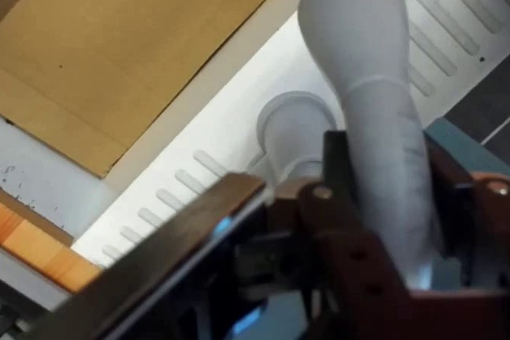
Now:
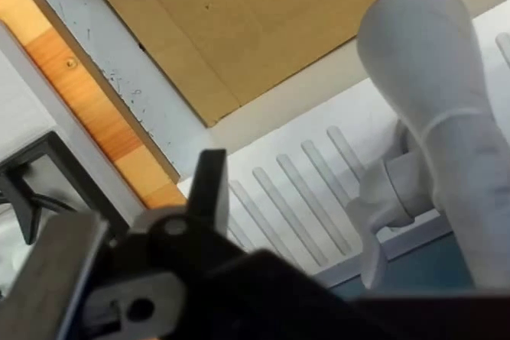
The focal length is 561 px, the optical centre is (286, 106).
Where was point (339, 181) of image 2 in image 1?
hidden
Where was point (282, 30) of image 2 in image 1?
[140, 68]
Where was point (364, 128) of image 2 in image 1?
[225, 145]
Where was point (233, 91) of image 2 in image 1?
[113, 138]
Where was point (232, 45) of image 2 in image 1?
[96, 95]
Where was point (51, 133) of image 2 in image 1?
out of view
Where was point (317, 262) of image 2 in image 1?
hidden
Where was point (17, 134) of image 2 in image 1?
out of view
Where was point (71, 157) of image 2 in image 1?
out of view
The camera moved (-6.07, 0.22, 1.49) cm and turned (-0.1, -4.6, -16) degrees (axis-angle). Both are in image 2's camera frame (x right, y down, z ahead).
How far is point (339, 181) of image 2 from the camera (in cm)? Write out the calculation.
Match in image 1: hidden, so can't triangulate
Estimated depth ≈ 34.1 cm
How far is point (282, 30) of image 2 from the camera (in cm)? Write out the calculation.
Match in image 1: (140, 68)
Lens distortion: small
Without the rotation = (140, 68) rotated by (0.1, 4.6, 16) degrees = (202, 36)
Disparity in x = 202 - 282 = -80 px
Pixels from centre = 202 - 286 = -84 px
Depth = (focal length · move right - pixels from centre · move ahead) / disparity = (561 · (-6.07) - (-84) · 1.49) / (-80) = (-3405.27 - (-125.16)) / (-80) = -3280.11 / (-80) = 41.0 cm
